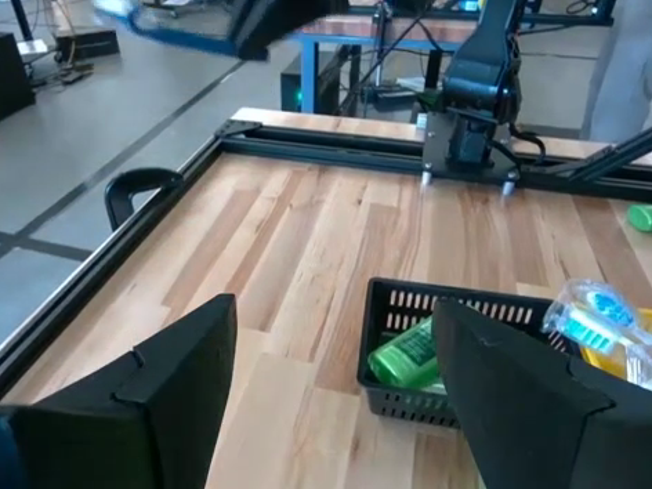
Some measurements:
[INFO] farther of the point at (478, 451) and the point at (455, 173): The point at (455, 173).
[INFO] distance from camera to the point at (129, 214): 55.5 centimeters.
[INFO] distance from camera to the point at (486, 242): 52.7 centimeters.
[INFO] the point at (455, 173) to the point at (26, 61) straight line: 409.7 centimeters.
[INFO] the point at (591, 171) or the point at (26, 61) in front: The point at (591, 171).
